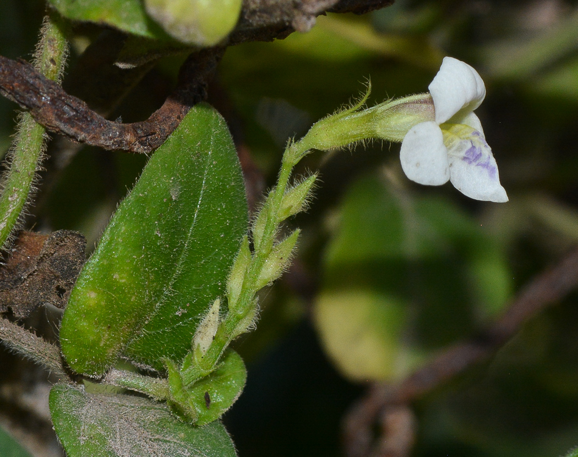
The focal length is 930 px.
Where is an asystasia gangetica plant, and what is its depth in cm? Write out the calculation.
Pixel: (206, 245)
Opposite edges: (67, 356), (480, 79)
Size in the image = sqrt((480 - 67)^2 + (356 - 79)^2) = 497 px
Real size ≈ 5.7 cm
Distance from the camera = focal length * real size / size in the image = 930 * 5.7 / 497 = 10.7 cm
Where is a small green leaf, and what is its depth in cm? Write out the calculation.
Pixel: (162, 254)
Opposite edges: (97, 375), (227, 129)
Size in the image = sqrt((227 - 97)^2 + (375 - 129)^2) = 278 px
Real size ≈ 3.2 cm
Distance from the camera = focal length * real size / size in the image = 930 * 3.2 / 278 = 10.7 cm
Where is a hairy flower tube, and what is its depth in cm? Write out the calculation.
Pixel: (426, 132)
Opposite edges: (319, 121), (488, 146)
Size in the image = sqrt((488 - 319)^2 + (146 - 121)^2) = 171 px
Real size ≈ 2.0 cm
Distance from the camera = focal length * real size / size in the image = 930 * 2.0 / 171 = 10.9 cm
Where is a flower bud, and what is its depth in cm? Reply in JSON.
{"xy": [238, 273], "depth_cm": 10.5}
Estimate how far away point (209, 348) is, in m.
0.104
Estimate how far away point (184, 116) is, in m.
0.107
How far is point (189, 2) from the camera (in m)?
0.091
